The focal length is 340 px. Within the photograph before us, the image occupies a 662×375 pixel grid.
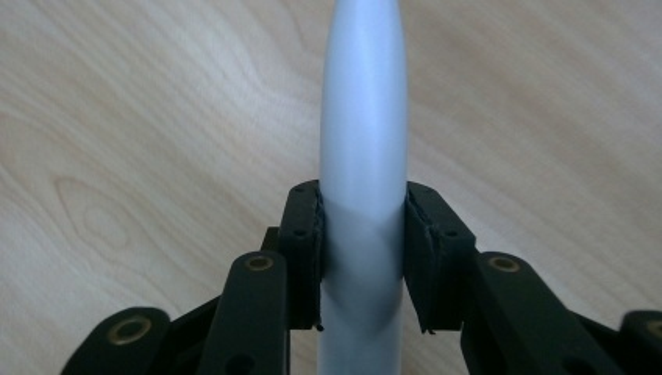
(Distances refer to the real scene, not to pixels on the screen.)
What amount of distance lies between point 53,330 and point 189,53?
135 millimetres

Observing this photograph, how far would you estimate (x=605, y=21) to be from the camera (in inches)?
6.08

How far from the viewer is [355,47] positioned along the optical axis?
8.6cm

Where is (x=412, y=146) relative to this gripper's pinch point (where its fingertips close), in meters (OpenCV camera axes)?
(0.028, -0.025, 0.038)

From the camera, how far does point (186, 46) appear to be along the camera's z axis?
158mm

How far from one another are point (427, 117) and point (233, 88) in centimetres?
8.9

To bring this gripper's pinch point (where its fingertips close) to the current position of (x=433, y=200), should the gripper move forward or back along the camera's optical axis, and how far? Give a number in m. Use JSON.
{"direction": "back", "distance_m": 0.021}

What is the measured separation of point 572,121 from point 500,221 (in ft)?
0.18

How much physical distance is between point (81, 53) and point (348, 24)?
143 mm

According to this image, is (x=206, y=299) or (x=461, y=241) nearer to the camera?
(x=461, y=241)

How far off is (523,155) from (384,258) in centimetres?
9.7

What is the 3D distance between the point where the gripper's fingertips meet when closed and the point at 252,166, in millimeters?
60

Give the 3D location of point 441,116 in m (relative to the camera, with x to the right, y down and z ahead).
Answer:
(0.049, -0.032, 0.151)

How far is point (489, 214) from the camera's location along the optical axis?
0.15m

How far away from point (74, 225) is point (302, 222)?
0.416 feet

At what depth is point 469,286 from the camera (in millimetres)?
72

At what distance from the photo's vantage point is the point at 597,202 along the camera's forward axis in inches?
5.73

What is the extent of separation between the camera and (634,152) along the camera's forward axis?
0.15 meters

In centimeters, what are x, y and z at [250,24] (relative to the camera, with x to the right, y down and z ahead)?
(-3.7, -7.6, 15.8)

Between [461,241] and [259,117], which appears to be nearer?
[461,241]

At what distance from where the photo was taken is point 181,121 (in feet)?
0.50

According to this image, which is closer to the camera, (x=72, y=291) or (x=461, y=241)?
(x=461, y=241)

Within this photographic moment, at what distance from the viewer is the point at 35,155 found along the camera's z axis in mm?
153

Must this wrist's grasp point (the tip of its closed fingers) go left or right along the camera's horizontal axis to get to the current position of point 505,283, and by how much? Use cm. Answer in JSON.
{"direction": "right", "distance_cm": 2.5}

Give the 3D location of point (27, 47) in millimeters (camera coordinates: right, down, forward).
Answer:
(-143, -66, 159)
